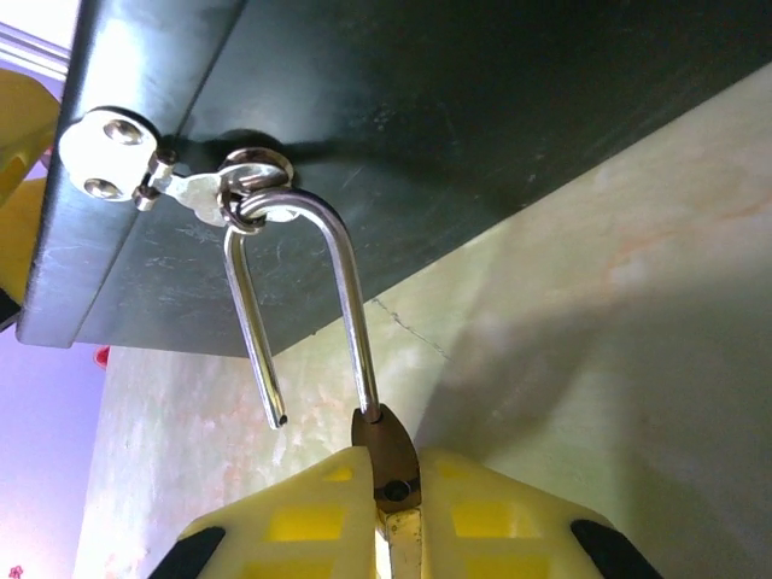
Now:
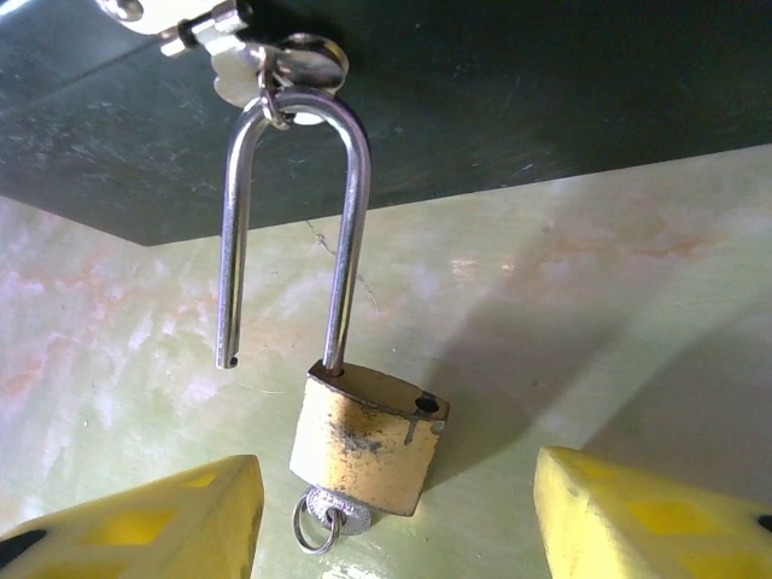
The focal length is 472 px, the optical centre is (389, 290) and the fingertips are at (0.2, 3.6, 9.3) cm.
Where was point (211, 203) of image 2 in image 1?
[282, 309]
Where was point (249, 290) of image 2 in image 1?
[346, 385]
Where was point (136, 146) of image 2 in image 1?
[197, 283]
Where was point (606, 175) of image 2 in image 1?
[652, 144]
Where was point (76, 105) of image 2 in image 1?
[139, 267]
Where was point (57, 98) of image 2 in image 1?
[123, 266]
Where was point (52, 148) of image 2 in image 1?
[149, 304]
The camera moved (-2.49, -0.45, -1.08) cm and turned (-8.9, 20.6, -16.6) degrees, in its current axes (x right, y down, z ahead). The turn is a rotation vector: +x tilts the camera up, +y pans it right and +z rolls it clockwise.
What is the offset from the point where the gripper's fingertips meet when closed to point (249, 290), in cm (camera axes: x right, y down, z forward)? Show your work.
In image 1: (346, 385)
Lens distortion: small
Without the rotation = (346, 385) rotated by (8.9, -20.6, 16.6) degrees = (147, 273)
Parallax in x = 147 - 249 = -102 px
Pixels from centre = 147 - 389 = -242 px
Depth = (focal length * move right - pixels from centre * move ahead) / parallax = (472 * (-2.49) - (-242) * (-1.08)) / (-102) = (-1175.28 - 261.36) / (-102) = -1436.64 / (-102) = 14.1 cm
Right of the camera = (x - centre x) * depth / focal length = (249 - 389) * 14.1 / 472 = -4.2 cm
Down from the camera = (y - centre y) * depth / focal length = (290 - 290) * 14.1 / 472 = 0.0 cm
Offset = (right, down, depth) - fingertips = (-4.2, 0.0, 14.1) - (0.2, 3.6, 9.3) = (-4.4, -3.6, 4.8) cm
Between the fingers? no
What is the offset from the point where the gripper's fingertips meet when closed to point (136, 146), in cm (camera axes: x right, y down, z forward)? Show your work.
In image 1: (197, 283)
Lens distortion: small
Without the rotation = (197, 283) rotated by (8.9, -20.6, 16.6) degrees = (-28, 97)
Parallax in x = -28 - 136 = -164 px
Pixels from centre = -28 - 389 = -417 px
Depth = (focal length * move right - pixels from centre * move ahead) / parallax = (472 * (-2.49) - (-417) * (-1.08)) / (-164) = (-1175.28 - 450.36) / (-164) = -1625.64 / (-164) = 9.9 cm
Right of the camera = (x - centre x) * depth / focal length = (136 - 389) * 9.9 / 472 = -5.3 cm
Down from the camera = (y - centre y) * depth / focal length = (146 - 290) * 9.9 / 472 = -3.0 cm
Offset = (right, down, depth) - fingertips = (-5.3, -3.0, 9.9) - (0.2, 3.6, 9.3) = (-5.5, -6.6, 0.6) cm
Between the fingers? no
